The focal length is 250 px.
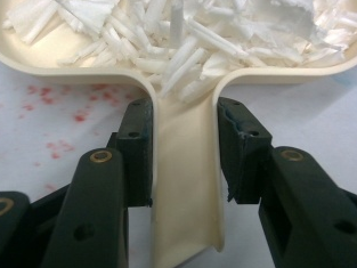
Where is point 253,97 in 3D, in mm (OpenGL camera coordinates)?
(37, 18, -124)

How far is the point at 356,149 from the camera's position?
0.123 m

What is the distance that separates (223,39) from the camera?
0.100 meters

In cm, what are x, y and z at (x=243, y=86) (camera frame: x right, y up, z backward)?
(3.2, 2.4, -12.3)

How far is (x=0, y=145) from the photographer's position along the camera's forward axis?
0.116 metres

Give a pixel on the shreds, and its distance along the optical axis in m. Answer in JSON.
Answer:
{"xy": [186, 32], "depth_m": 0.101}

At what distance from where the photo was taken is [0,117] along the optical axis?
0.117 m

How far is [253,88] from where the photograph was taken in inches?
4.88

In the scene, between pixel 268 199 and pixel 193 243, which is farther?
pixel 193 243

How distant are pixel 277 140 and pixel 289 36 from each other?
0.048 meters

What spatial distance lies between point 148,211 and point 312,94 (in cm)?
9.9

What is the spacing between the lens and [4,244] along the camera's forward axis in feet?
0.141

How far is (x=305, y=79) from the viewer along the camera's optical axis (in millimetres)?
102

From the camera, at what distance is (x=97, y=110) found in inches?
4.69

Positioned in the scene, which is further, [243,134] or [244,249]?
[244,249]

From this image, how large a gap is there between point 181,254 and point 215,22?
9.6 cm
